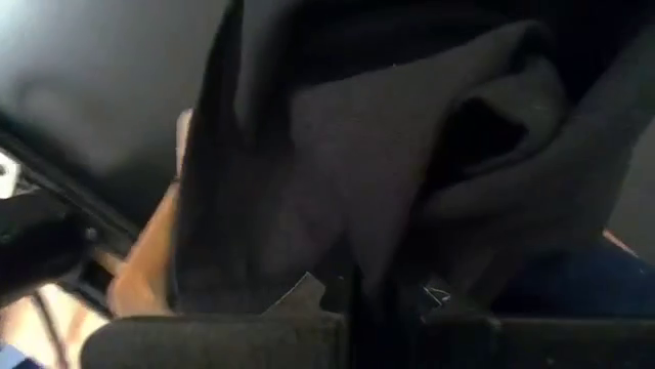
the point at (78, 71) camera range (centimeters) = 22
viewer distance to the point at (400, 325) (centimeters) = 7
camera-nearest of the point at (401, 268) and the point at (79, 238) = point at (401, 268)
